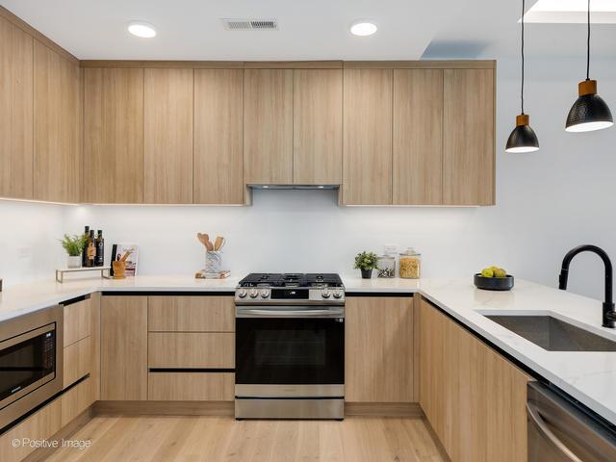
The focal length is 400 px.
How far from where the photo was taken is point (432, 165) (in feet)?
9.59

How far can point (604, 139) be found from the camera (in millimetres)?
3168

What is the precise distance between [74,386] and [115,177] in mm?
1452

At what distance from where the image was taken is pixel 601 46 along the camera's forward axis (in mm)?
2979

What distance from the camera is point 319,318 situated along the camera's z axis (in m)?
2.66

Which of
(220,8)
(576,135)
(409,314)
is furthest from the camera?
(576,135)

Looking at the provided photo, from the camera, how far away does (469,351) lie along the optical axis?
1.77 meters

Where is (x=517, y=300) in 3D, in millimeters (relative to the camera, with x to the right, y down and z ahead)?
(1164, 388, 2197)

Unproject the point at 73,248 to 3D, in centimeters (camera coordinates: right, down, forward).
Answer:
(-173, 13, 292)

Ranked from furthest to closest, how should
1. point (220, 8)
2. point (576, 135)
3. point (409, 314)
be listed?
point (576, 135) → point (409, 314) → point (220, 8)

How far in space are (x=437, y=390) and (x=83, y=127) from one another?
3019mm

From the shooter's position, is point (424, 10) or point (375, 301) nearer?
point (424, 10)

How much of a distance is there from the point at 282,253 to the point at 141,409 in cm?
151

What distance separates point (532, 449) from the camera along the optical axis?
49.1 inches

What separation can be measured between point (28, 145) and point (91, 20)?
856 millimetres

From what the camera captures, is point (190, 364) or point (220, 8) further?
point (190, 364)

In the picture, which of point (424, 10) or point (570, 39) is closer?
point (424, 10)

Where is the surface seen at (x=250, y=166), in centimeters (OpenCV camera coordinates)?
(-43, -48, 294)

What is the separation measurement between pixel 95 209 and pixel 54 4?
1560 millimetres

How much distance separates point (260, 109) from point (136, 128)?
94cm

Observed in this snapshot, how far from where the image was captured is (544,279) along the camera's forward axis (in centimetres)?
322

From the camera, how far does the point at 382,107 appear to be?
294 cm

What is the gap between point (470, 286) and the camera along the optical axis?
273cm
